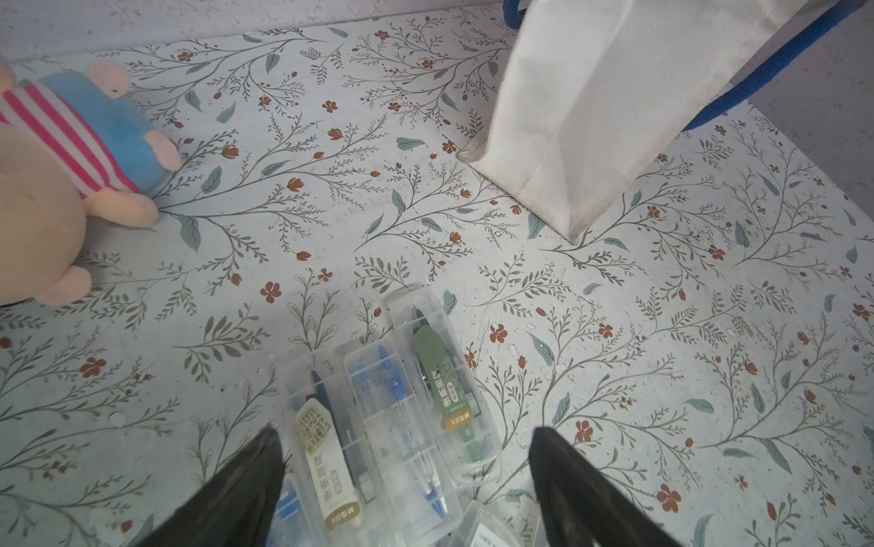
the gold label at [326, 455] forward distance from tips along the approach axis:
2.5 inches
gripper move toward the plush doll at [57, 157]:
left: 9.6 inches, up: 2.3 inches, forward: 6.1 inches
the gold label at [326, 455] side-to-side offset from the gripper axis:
left: 2.3 inches
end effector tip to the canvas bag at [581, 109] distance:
10.0 inches
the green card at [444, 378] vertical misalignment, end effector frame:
down: 3.2 inches
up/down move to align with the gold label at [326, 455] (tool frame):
down: 4.0 inches
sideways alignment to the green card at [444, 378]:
right: 0.8 inches
